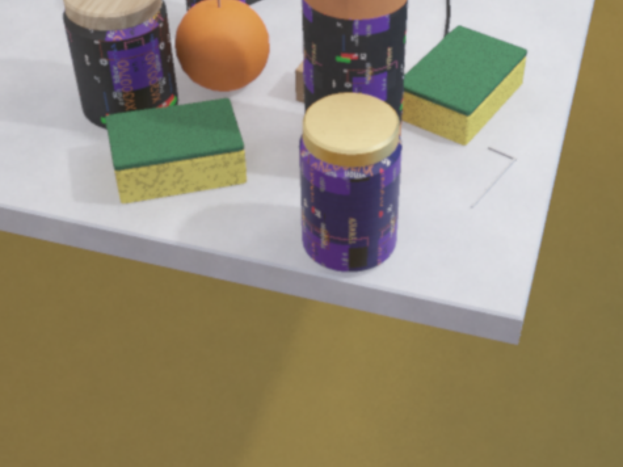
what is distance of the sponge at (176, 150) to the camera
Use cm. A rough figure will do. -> 76
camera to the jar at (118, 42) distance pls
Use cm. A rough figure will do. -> 78
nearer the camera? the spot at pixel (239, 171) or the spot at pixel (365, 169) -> spot at pixel (365, 169)
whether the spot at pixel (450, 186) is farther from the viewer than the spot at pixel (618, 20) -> no
